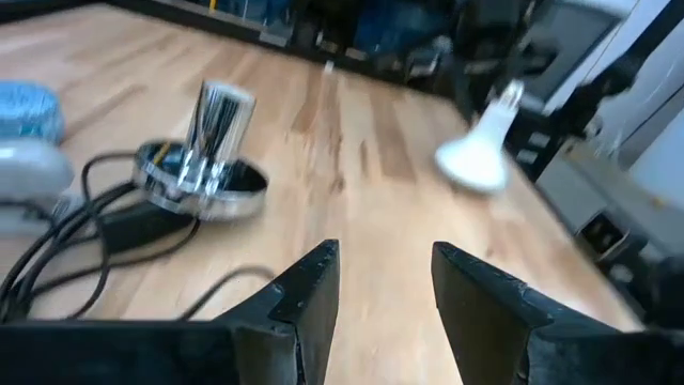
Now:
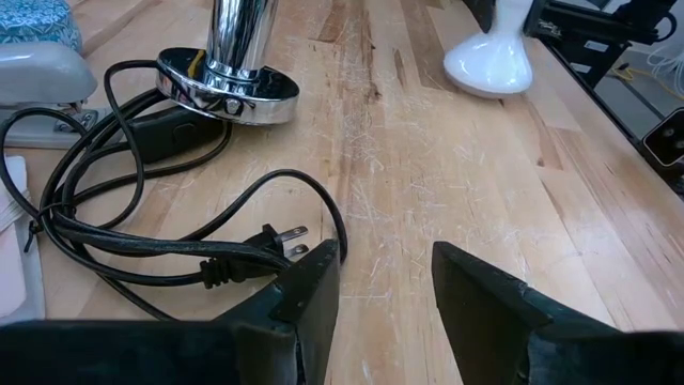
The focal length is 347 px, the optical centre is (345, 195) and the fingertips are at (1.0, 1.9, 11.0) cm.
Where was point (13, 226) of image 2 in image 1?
out of view
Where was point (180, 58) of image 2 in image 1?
[158, 151]
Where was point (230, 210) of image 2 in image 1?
[193, 306]
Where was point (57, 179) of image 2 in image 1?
[17, 272]
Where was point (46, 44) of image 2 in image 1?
[30, 141]
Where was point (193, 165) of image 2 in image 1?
[159, 256]
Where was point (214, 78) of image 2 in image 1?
[188, 171]
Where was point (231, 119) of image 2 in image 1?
[201, 212]
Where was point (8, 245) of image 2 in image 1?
out of view
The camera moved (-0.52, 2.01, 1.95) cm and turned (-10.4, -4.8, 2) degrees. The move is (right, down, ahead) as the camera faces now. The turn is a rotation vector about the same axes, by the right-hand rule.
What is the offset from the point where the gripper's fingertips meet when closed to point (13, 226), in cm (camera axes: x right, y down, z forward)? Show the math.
In image 1: out of view, so can't triangulate
Estimated depth ≈ 16.0 cm
Right of the camera ≈ -15.5 cm
Down from the camera ≈ 1.4 cm
From the fingertips = (right, down, depth) − fingertips = (-15.5, 1.4, 16.0) − (1.0, 1.9, 11.0) = (-16.5, -0.5, 5.0) cm
Would the fingertips close on that exact spot? no
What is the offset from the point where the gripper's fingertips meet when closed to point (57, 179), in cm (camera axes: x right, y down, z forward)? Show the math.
In image 1: (17, 272)
Lens distortion: small
With the camera's turn undone = (17, 272) rotated by (10.4, 4.8, -2) degrees = (77, 215)
Disparity in y = 215 − 179 = 36 px
Pixels from centre = 215 − 195 = 20 px
Depth = (focal length × move down − pixels from centre × move ahead) ÷ disparity = (347 × 2.01 − 20 × 1.95) ÷ 36 = (697.47 − 39) ÷ 36 = 658.47 ÷ 36 = 18.3 cm
Right of the camera ≈ -15.4 cm
Down from the camera ≈ -0.9 cm
From the fingertips = (right, down, depth) − fingertips = (-15.4, -0.9, 18.3) − (1.0, 1.9, 11.0) = (-16.4, -2.8, 7.3) cm
Would the fingertips close on that exact spot? no
